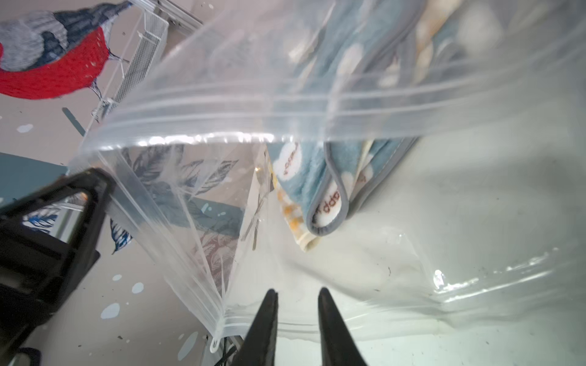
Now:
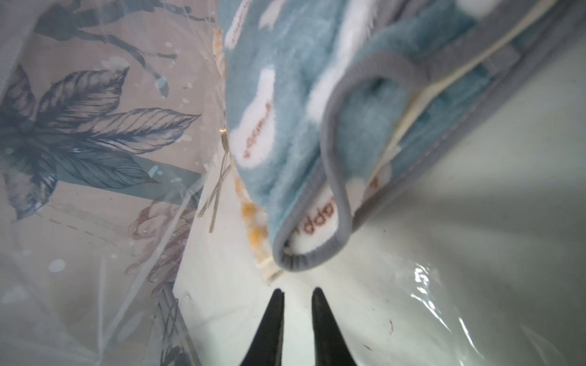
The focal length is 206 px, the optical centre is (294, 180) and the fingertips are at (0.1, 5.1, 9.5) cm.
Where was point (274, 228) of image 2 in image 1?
[306, 211]
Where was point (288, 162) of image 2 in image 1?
[310, 170]
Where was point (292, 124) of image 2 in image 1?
[311, 150]
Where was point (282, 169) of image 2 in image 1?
[307, 175]
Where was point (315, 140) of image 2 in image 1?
[323, 156]
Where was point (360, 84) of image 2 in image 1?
[339, 124]
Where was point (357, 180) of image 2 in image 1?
[347, 173]
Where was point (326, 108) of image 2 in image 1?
[324, 138]
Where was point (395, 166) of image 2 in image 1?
[374, 167]
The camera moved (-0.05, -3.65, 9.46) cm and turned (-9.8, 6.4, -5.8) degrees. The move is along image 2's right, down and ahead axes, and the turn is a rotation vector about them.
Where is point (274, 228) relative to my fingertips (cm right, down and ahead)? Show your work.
Same point in image 1: (306, 211)
Lens distortion: small
Corrected for the turn = (306, 211) rotated by (9.8, -6.4, 5.8) degrees = (282, 175)
Parallax in y = 175 - 228 = -53 px
Pixels from centre = 175 - 180 = -5 px
Depth = (focal length * move down - pixels from centre * move ahead) / parallax = (206 * (-3.65) - (-5) * 9.46) / (-53) = (-751.9 - (-47.3)) / (-53) = -704.6 / (-53) = 13.3 cm
Right of the camera: about -1.3 cm
Down from the camera: about 2.9 cm
From the fingertips = (right, down, depth) - fingertips = (-1.3, 2.9, 13.3) - (0.1, 5.1, 9.5) = (-1.4, -2.2, 3.8) cm
Would the fingertips close on that exact spot? no
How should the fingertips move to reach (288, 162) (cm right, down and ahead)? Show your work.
Same point in image 1: (310, 170)
Lens distortion: small
Corrected for the turn = (310, 170) rotated by (9.8, -6.4, 5.8) degrees = (290, 135)
Parallax in y = 135 - 162 = -27 px
Pixels from centre = 135 - 180 = -45 px
Depth = (focal length * move down - pixels from centre * move ahead) / parallax = (206 * (-3.65) - (-45) * 9.46) / (-27) = (-751.9 - (-425.7)) / (-27) = -326.2 / (-27) = 12.1 cm
Right of the camera = (x - centre x) * depth / focal length = (288 - 294) * 12.1 / 206 = -0.4 cm
Down from the camera = (y - centre y) * depth / focal length = (162 - 180) * 12.1 / 206 = -1.1 cm
From the fingertips = (right, down, depth) - fingertips = (-0.4, -1.1, 12.1) - (0.1, 5.1, 9.5) = (-0.5, -6.2, 2.6) cm
Would the fingertips close on that exact spot? no
